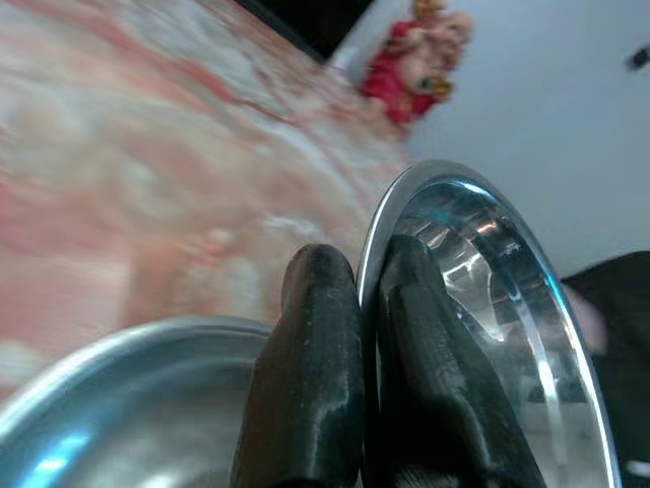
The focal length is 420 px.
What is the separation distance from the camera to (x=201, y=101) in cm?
36.8

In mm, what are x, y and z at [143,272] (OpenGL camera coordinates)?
(-94, -15, -207)

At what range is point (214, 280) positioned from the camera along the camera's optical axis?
23.5 centimetres

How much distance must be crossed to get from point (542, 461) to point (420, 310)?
15.3 centimetres

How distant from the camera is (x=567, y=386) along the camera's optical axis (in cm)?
18.2

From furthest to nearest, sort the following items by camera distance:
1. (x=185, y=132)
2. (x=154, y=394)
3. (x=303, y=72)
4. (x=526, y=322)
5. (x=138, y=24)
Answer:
(x=303, y=72)
(x=138, y=24)
(x=185, y=132)
(x=526, y=322)
(x=154, y=394)

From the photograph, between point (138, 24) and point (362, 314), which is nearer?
point (362, 314)

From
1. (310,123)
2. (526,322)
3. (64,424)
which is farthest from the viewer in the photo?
(310,123)

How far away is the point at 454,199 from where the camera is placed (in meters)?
0.151

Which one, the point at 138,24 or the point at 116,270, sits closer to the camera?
the point at 116,270

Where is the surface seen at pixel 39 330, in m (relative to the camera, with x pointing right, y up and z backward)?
(-0.111, -0.033, -0.156)

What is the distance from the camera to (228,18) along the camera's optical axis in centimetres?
59.9

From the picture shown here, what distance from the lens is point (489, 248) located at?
178mm

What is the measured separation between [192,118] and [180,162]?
0.223 ft

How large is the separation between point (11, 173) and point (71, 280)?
0.065 m

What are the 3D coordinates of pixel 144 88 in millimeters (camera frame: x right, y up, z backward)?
(-145, 122, -320)

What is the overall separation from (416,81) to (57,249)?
4.607 feet

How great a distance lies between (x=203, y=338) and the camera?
0.168 meters

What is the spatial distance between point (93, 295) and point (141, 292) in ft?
0.072

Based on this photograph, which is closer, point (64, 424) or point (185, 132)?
point (64, 424)

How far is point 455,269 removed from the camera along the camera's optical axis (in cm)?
17.7

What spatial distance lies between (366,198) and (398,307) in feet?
1.359

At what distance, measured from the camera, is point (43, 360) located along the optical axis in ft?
0.493
